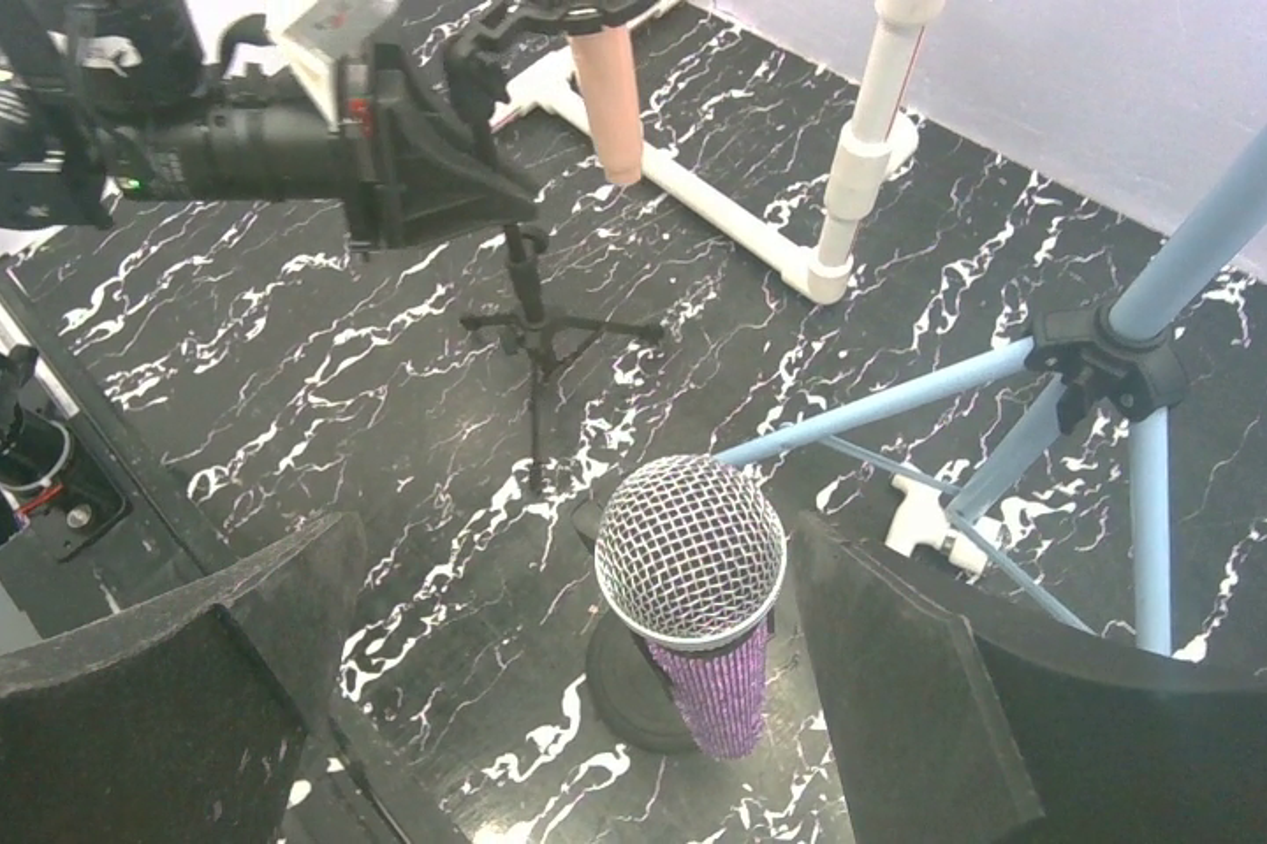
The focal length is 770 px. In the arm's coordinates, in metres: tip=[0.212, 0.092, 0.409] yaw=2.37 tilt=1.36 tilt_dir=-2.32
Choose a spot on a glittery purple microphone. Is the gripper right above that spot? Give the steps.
Glittery purple microphone: at (690, 549)
Where the gripper would land: (604, 604)
Error right in the image ≈ 0.023 m
Error up in the image ≈ 0.007 m
Image right, in the arm's axes = (cos(yaw), sin(yaw)) = (cos(2.37), sin(2.37)) = (-0.717, 0.697)
Image up, in the arm's axes = (-sin(yaw), cos(yaw)) = (-0.697, -0.717)
Move = error right × image right + error up × image up = 0.023 × (-0.717, 0.697) + 0.007 × (-0.697, -0.717) = (-0.021, 0.011) m
Target = tip + move = (0.212, 0.092) + (-0.021, 0.011) = (0.191, 0.103) m
Distance to move = √((-0.021)² + 0.011²) = 0.024 m
Lined up (within 0.02 m)? 0.024 ≥ 0.02, so no
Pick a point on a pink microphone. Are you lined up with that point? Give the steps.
Pink microphone: at (602, 48)
Where the gripper would land: (604, 604)
Error right in the image ≈ 0.001 m
Error up in the image ≈ 0.312 m
Image right, in the arm's axes = (cos(yaw), sin(yaw)) = (cos(2.37), sin(2.37)) = (-0.717, 0.697)
Image up, in the arm's axes = (-sin(yaw), cos(yaw)) = (-0.697, -0.717)
Move = error right × image right + error up × image up = 0.001 × (-0.717, 0.697) + 0.312 × (-0.697, -0.717) = (-0.218, -0.223) m
Target = tip + move = (0.212, 0.092) + (-0.218, -0.223) = (-0.006, -0.131) m
Distance to move = √((-0.218)² + (-0.223)²) = 0.312 m
Lined up (within 0.02 m)? 0.312 ≥ 0.02, so no
